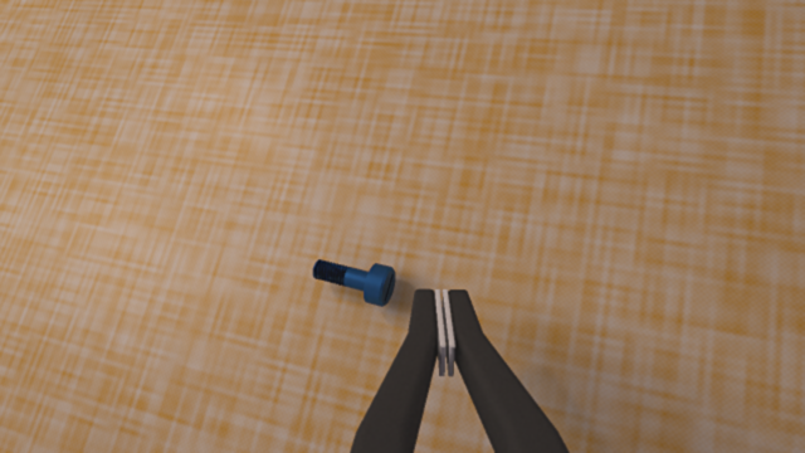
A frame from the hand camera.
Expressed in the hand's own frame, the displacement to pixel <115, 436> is 12.7 cm left, 7.0 cm down and 1.2 cm forward.
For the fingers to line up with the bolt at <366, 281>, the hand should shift 2.5 cm left.
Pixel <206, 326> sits 10.4 cm from the gripper's fingertips.
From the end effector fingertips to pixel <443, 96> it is 9.4 cm.
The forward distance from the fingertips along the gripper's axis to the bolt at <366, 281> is 1.9 cm.
